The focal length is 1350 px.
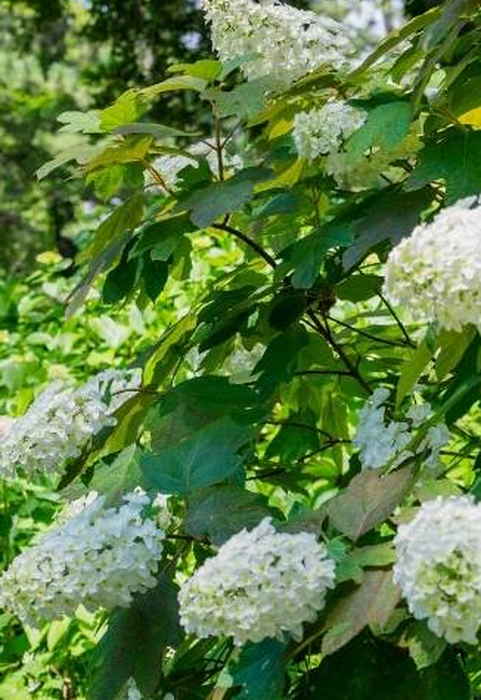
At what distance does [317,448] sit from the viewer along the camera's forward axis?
8.37 ft

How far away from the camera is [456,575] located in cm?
148

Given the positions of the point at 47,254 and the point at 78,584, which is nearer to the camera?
the point at 78,584

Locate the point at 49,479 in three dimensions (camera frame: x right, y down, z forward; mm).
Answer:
(-606, 410, 4265)

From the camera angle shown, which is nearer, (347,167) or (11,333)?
(347,167)

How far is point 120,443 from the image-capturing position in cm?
208

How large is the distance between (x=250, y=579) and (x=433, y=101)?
2.73 ft

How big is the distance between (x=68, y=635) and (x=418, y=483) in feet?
7.36

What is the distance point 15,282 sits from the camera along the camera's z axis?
20.5 ft

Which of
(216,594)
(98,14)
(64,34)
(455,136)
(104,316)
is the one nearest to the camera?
(216,594)

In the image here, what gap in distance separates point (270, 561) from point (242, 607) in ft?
0.22

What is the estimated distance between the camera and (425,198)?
1.96 m

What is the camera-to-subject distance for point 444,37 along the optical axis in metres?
1.79

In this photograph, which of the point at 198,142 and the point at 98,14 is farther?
the point at 98,14

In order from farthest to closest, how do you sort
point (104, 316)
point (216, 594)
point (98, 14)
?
point (98, 14) > point (104, 316) > point (216, 594)

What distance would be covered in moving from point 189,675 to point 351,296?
664mm

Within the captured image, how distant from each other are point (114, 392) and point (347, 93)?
60cm

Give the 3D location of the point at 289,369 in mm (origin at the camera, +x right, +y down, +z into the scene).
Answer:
(76, 31, 2085)

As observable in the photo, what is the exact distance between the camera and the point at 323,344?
2266mm

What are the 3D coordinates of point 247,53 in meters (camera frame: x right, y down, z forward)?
(0.01, -0.45, 2.07)

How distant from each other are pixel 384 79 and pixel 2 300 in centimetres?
397

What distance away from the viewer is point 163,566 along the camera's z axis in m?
1.94

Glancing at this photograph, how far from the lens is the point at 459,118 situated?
211 centimetres
